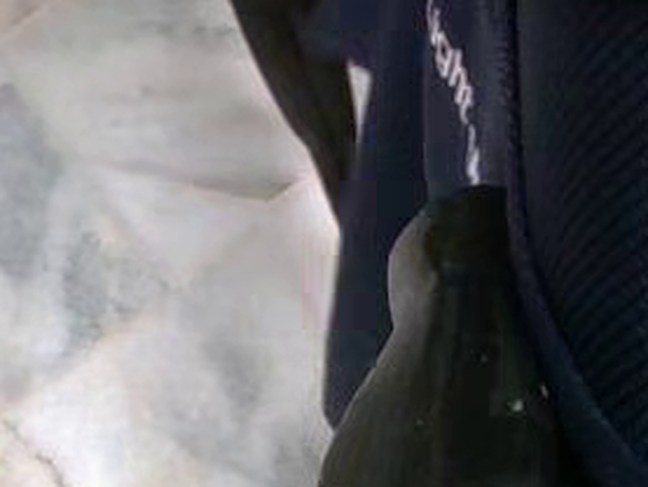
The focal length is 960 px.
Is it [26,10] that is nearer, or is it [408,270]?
[408,270]

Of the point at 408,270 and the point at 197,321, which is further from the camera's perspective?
the point at 197,321

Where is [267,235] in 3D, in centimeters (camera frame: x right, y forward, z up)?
(-4.5, 86.4, 0.9)

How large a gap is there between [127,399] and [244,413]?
0.09 m

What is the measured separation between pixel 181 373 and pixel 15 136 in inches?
10.69

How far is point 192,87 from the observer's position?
0.92m

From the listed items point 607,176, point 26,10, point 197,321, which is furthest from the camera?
point 26,10

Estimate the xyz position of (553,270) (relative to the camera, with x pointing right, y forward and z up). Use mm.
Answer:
(16, 63, -2)

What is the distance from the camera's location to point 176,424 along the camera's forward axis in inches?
31.63

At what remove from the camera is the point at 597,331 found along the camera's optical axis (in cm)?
6.1

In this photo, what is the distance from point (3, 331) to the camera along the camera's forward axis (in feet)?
2.75

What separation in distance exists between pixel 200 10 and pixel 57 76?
14.6 cm

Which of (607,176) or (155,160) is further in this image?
(155,160)

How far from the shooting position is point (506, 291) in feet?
0.22

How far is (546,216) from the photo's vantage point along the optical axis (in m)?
0.06

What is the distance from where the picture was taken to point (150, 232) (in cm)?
86.7

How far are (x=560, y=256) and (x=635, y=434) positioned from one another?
12mm

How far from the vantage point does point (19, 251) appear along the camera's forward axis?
86.4 centimetres

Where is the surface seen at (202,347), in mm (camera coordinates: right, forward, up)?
(-95, 826, -83)

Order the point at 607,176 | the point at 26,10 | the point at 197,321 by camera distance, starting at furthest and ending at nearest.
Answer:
the point at 26,10 > the point at 197,321 > the point at 607,176

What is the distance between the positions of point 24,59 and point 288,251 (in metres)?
0.32

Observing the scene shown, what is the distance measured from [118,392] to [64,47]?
13.34 inches

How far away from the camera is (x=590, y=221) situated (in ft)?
0.20
